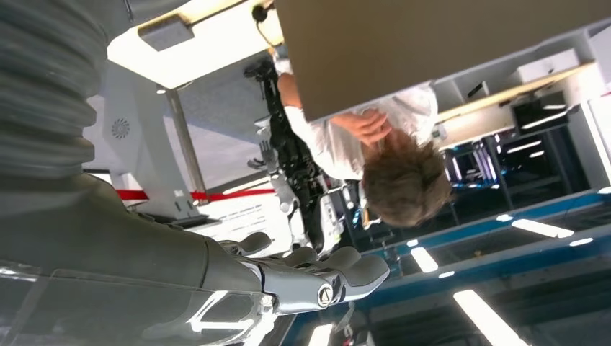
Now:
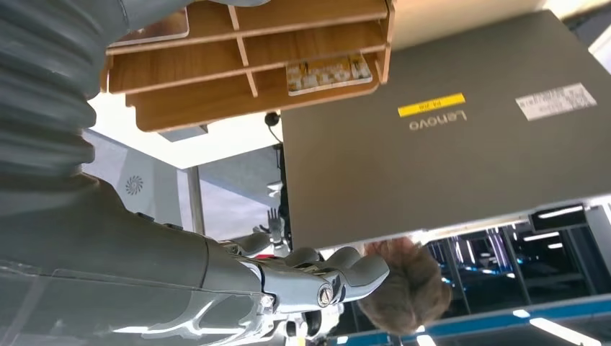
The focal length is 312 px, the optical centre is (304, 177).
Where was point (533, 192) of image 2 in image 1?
[539, 26]
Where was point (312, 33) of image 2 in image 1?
out of view
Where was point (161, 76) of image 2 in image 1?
out of view
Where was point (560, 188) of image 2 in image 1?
[567, 17]
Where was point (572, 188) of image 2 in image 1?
[578, 14]
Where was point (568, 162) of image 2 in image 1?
out of view
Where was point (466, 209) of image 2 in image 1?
[473, 52]
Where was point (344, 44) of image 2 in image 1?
out of view
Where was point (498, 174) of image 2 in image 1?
[503, 15]
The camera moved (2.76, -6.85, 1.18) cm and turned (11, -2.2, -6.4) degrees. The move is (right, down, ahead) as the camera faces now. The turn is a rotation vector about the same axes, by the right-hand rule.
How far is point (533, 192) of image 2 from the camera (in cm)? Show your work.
Same point in image 1: (539, 26)
Lens distortion: small
Corrected for the turn = (539, 26) rotated by (-11, 2.2, 6.4) degrees = (554, 117)
Parallax in y = 117 - 192 = -75 px
Pixels from centre = 117 - 177 = -60 px
Depth = (focal length × move down - pixels from centre × move ahead) / parallax = (312 × (-6.85) - (-60) × 1.18) / (-75) = (-2137.2 - (-70.8)) / (-75) = -2066.4 / (-75) = 27.6 cm
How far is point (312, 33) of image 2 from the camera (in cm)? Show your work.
Same point in image 1: out of view, so can't triangulate
Depth ≈ 21.4 cm
